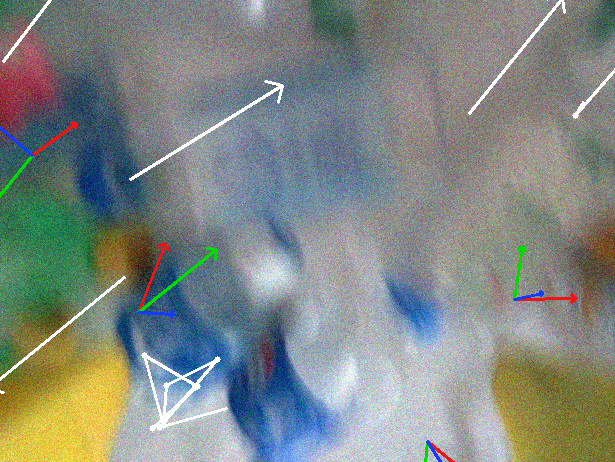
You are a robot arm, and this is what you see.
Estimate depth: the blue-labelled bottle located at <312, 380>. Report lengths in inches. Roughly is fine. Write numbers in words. Seven inches.
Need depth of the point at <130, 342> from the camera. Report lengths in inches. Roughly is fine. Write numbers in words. Seven inches.
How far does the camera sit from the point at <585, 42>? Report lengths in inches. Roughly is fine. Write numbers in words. Seven inches.
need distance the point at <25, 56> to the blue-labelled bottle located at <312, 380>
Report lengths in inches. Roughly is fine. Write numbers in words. Seven inches.
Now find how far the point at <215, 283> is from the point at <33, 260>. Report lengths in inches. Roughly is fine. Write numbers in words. Three inches.
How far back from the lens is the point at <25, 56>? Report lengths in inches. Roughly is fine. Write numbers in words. Six inches.
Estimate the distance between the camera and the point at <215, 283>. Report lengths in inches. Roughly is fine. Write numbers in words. Seven inches.
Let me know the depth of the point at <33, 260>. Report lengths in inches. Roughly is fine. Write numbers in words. Seven inches.
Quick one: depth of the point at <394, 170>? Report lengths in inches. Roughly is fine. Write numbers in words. Five inches.
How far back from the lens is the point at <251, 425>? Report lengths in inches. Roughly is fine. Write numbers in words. Seven inches.
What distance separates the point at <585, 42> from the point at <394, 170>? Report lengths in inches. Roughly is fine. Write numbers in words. Five inches.
